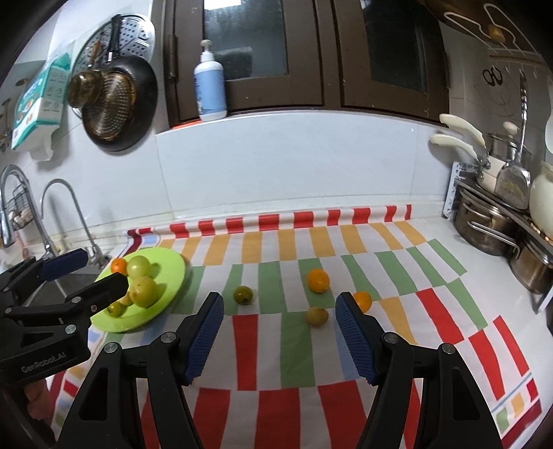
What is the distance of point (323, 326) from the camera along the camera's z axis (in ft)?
0.830

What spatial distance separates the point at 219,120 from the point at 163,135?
12.8 cm

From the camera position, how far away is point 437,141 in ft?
1.168

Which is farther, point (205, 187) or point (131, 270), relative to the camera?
point (205, 187)

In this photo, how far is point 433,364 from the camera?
0.057m

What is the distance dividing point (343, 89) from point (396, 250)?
0.378 m

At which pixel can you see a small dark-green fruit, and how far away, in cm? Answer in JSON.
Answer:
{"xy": [243, 295], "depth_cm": 28.4}

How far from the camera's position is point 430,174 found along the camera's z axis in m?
0.435

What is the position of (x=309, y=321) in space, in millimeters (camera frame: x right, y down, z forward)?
(37, 106, 252)

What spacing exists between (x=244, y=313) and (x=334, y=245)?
219 mm

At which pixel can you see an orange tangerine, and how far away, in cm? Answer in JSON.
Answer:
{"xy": [318, 281], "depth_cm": 29.5}

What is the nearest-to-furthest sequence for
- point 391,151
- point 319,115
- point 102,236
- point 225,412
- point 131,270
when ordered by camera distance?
1. point 225,412
2. point 131,270
3. point 319,115
4. point 391,151
5. point 102,236

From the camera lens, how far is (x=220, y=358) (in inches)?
8.66

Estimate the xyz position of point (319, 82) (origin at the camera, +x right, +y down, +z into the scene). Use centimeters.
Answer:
(8.9, -35.2, 38.0)

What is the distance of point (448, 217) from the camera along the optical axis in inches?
18.19

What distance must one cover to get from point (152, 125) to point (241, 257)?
34.3 centimetres

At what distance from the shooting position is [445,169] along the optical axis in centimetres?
42.6

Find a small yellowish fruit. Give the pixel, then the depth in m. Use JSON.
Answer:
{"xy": [316, 316], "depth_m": 0.248}

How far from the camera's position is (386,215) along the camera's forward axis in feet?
1.522

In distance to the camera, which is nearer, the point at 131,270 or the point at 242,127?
the point at 131,270
